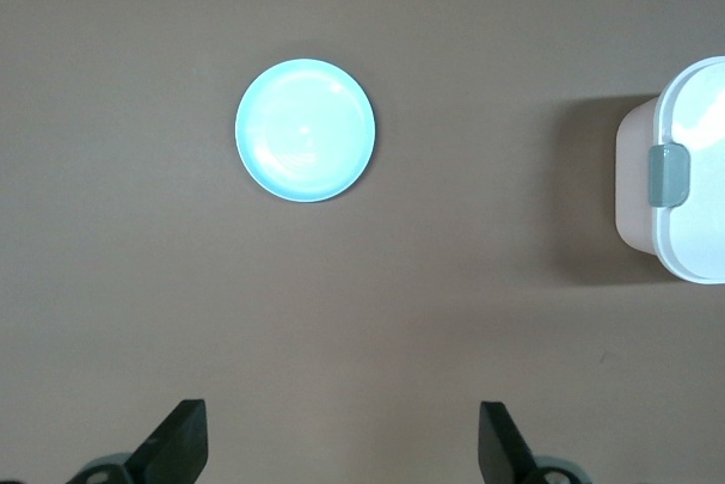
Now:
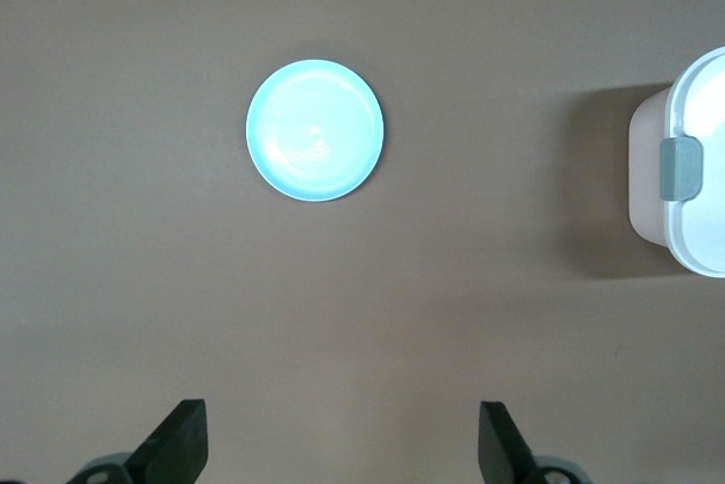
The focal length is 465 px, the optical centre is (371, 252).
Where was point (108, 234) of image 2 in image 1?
[89, 232]
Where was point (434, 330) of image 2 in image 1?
[421, 335]
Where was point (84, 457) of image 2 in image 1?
[56, 463]
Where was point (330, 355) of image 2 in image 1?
[316, 359]
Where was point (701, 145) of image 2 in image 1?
[688, 152]
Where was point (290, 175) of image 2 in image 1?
[279, 175]
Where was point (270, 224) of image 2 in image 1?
[257, 224]
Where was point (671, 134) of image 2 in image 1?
[660, 141]
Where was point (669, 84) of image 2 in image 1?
[657, 94]
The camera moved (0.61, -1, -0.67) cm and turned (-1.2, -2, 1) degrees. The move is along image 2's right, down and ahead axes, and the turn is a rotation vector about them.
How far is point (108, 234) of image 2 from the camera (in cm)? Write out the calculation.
In image 1: (89, 232)
Lens distortion: small
Corrected for the turn = (89, 232) rotated by (1.2, 2, -1) degrees = (110, 227)
Disparity in y = 227 − 234 = -7 px, too small to triangulate
Estimated depth ≈ 66.8 cm
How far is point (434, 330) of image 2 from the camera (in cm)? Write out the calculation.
In image 1: (421, 335)
Lens distortion: small
Corrected for the turn = (421, 335) rotated by (1.2, 2, -1) degrees = (439, 324)
Disparity in y = 324 − 330 = -6 px, too small to triangulate
Estimated depth ≈ 67.0 cm
